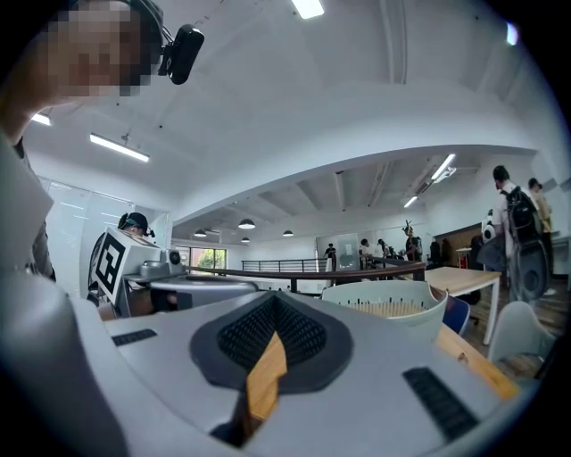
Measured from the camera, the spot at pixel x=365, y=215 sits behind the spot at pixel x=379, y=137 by 4.57m.
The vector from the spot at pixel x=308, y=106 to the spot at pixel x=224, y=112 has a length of 1.40m.
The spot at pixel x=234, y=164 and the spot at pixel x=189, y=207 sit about 1.36m from each other.
